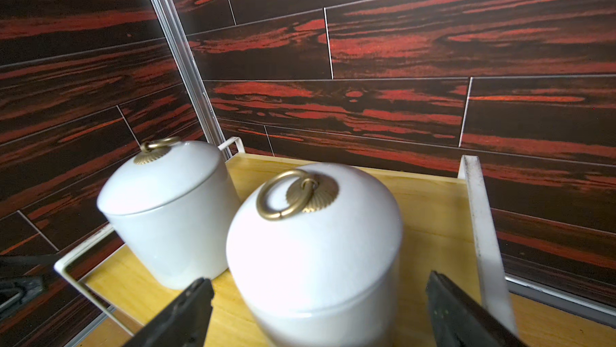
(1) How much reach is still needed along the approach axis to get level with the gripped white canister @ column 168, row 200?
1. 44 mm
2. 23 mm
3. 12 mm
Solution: 1.
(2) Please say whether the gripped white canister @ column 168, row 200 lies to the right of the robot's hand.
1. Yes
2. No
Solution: 2.
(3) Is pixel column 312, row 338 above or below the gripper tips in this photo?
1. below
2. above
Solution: 1.
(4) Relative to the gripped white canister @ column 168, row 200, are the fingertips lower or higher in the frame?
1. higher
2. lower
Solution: 2.
